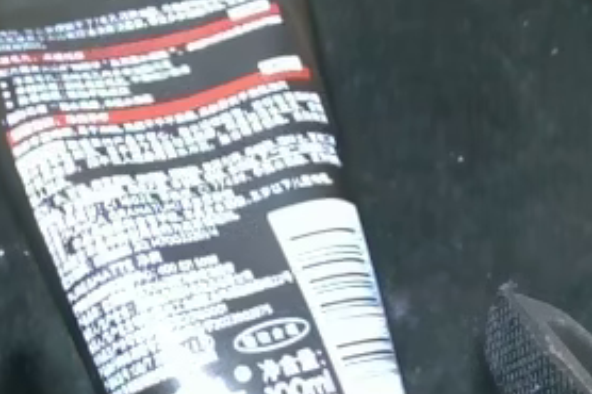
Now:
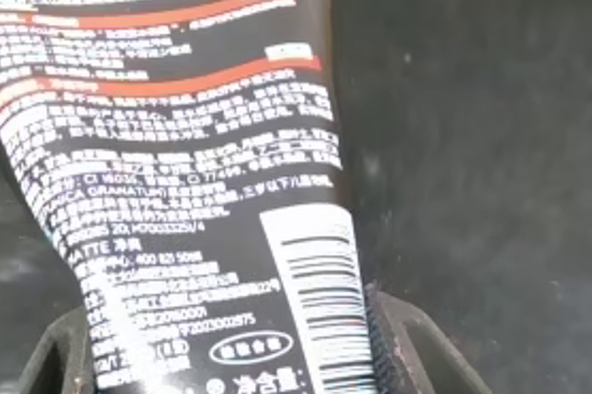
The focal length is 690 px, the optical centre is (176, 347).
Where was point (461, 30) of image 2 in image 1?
[545, 116]
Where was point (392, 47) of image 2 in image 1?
[446, 136]
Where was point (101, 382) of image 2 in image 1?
moved
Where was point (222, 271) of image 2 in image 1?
moved
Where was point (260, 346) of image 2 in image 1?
moved
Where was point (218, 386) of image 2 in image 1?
moved
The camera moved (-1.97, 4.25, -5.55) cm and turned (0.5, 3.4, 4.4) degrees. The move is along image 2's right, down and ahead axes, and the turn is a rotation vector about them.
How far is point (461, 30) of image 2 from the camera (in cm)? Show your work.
In image 1: (545, 116)
Lens distortion: small
With the camera's turn undone = (545, 116) rotated by (-0.5, -3.4, -4.4) degrees = (475, 104)
Parallax in y = 104 - 30 = 74 px
Pixels from centre = 104 - 347 = -243 px
Depth = (focal length * move down - pixels from centre * move ahead) / parallax = (690 * 4.25 - (-243) * (-5.55)) / 74 = (2932.5 - 1348.65) / 74 = 1583.85 / 74 = 21.4 cm
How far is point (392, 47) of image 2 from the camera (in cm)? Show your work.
In image 1: (446, 136)
Lens distortion: small
With the camera's turn undone = (446, 136) rotated by (-0.5, -3.4, -4.4) degrees = (383, 129)
Parallax in y = 129 - 47 = 82 px
Pixels from centre = 129 - 347 = -218 px
Depth = (focal length * move down - pixels from centre * move ahead) / parallax = (690 * 4.25 - (-218) * (-5.55)) / 82 = (2932.5 - 1209.9) / 82 = 1722.6 / 82 = 21.0 cm
